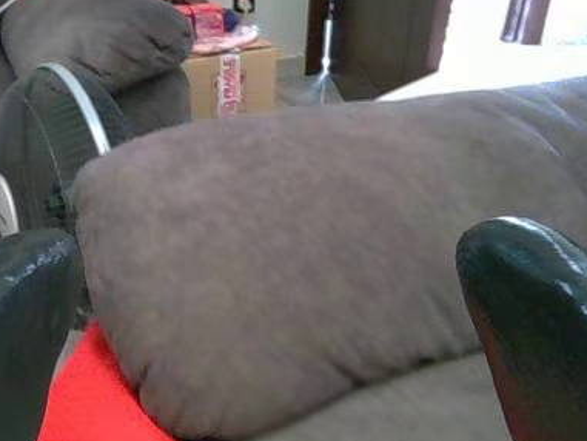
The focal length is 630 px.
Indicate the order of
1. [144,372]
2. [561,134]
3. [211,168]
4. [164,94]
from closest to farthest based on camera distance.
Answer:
[144,372] < [211,168] < [561,134] < [164,94]

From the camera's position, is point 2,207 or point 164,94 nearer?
point 2,207

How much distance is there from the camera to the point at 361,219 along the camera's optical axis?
0.493 metres

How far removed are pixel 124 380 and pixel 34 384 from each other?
0.403 meters

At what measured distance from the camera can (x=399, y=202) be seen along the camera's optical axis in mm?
512

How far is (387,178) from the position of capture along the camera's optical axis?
20.59 inches

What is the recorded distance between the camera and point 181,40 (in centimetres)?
93.1

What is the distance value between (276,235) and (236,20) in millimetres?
950

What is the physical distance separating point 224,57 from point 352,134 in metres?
0.732

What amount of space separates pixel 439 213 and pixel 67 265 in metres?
0.455

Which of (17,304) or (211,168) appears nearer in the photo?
(17,304)

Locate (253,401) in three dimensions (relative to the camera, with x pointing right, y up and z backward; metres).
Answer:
(-0.029, -0.127, -0.440)

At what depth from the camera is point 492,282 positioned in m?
0.097

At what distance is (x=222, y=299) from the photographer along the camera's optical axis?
43.6 cm

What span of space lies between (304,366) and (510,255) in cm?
37.5

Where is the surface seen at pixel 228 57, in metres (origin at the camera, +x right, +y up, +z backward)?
(-0.131, 0.325, -1.221)

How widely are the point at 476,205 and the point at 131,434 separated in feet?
1.082

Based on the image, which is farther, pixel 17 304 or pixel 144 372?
pixel 144 372

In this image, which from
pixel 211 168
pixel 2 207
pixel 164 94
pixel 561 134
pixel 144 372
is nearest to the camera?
pixel 144 372

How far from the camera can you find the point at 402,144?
1.826ft

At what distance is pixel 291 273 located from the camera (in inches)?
18.00

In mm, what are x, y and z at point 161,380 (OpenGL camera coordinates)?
(-92, -110, -426)

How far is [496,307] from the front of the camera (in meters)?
0.096
